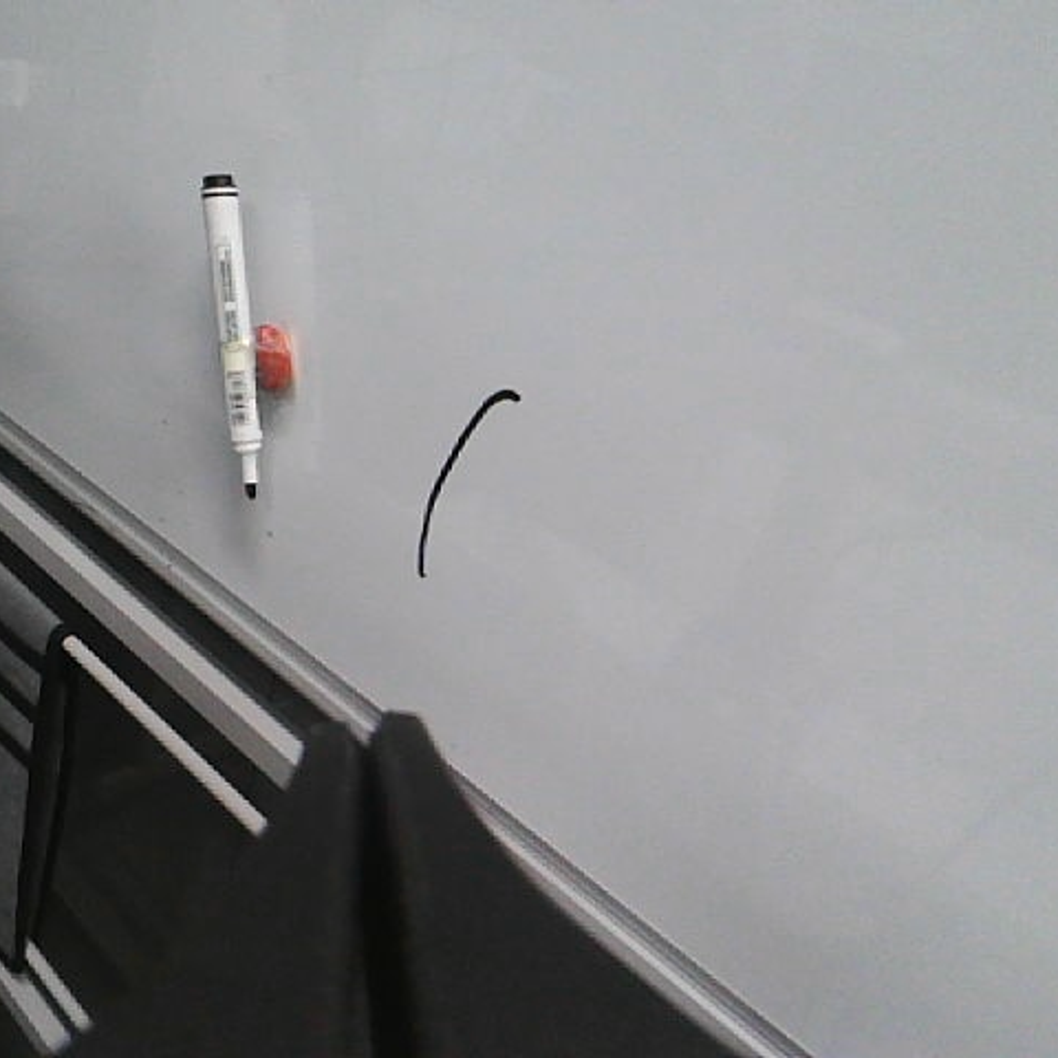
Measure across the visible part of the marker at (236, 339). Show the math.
Real size ≈ 13.4 cm
Edges: (217, 174), (255, 496)
Apparent size = √((255 - 217)² + (496 - 174)²) = 324 px
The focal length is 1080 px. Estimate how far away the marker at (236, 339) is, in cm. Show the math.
Depth = focal length · real size / apparent size = 1080 · 13.4 / 324 = 44.7 cm
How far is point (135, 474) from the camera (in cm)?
55.6
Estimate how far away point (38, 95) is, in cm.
56.2
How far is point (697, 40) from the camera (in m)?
0.319
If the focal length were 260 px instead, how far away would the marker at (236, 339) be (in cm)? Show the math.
Depth = focal length · real size / apparent size = 260 · 13.4 / 324 = 10.8 cm
